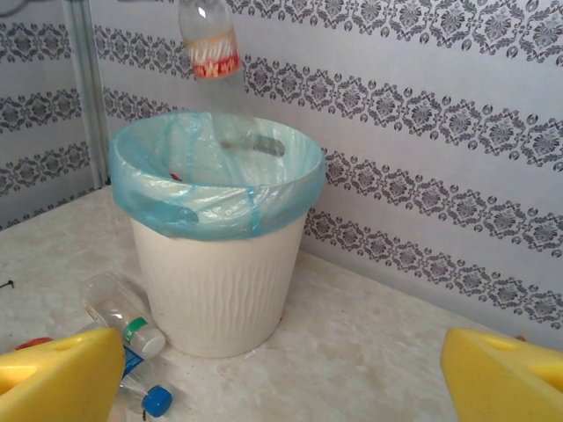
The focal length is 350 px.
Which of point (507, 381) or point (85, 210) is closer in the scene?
point (507, 381)

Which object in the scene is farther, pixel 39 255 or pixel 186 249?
pixel 39 255

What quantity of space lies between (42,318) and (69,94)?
1.771ft

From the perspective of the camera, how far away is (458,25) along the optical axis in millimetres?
485

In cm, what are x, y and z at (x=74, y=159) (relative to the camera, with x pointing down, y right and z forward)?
(-14.1, -53.1, 87.8)

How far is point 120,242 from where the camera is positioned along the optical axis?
0.716 meters

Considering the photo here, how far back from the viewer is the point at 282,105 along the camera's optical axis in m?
0.656

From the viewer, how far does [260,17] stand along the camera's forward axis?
0.604 meters

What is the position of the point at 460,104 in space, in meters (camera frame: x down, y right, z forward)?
(-0.169, 0.274, 0.526)

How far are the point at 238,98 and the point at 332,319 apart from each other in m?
0.396

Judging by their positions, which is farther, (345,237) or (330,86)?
(345,237)

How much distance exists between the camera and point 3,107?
69.7 centimetres

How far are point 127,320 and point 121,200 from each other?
0.216 meters

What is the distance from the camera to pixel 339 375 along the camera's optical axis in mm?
515

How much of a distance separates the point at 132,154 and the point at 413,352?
524 mm

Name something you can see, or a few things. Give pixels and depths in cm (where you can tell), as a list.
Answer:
- blue-lined bin [221, 265]: 39.9 cm
- blue cap [157, 402]: 41.1 cm
- green band [134, 330]

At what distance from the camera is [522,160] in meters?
0.519

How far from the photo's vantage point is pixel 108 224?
764 millimetres
